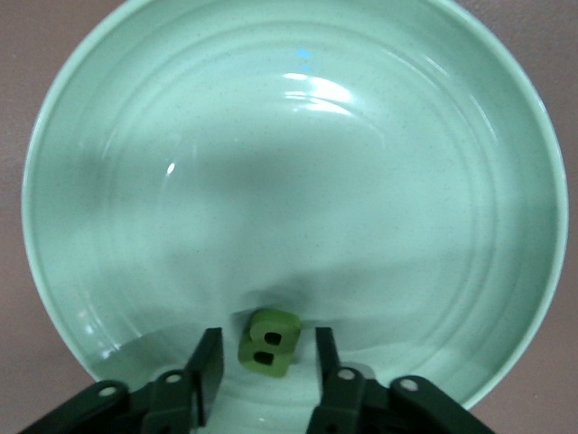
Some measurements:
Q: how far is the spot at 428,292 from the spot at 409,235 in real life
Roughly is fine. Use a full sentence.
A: A straight line from the spot at 409,235 to the spot at 428,292 would be 0.03 metres long.
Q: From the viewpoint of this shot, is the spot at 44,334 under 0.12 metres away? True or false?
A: False.
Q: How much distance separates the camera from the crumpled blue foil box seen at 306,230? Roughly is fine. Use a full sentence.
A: No crumpled blue foil box in view, so I can't say.
